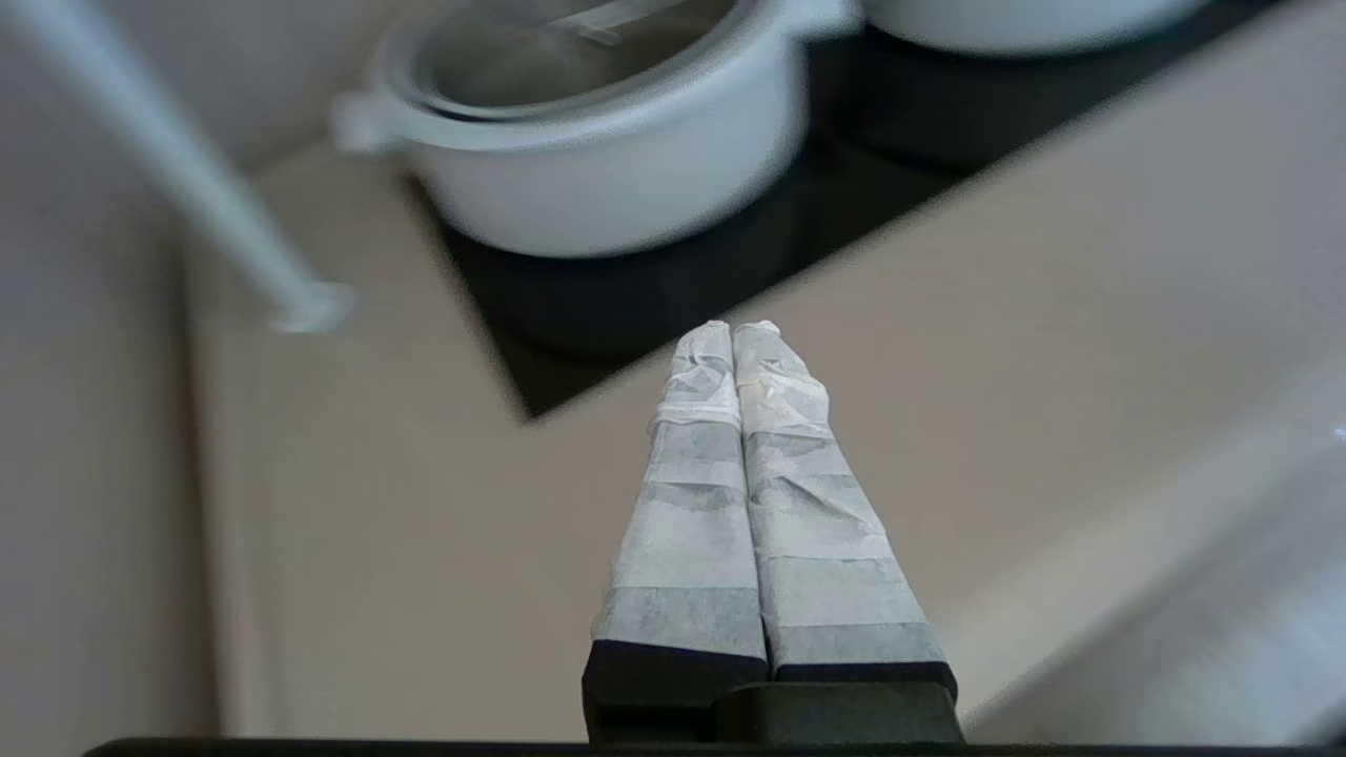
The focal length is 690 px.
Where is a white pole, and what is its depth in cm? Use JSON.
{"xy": [109, 75], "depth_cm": 38.3}
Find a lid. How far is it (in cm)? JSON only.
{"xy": [516, 59], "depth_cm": 64.9}
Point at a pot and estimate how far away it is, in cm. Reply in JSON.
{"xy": [576, 175], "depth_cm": 45.2}
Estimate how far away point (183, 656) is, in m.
0.389
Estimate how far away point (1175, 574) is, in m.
0.330
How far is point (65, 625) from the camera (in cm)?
33.3
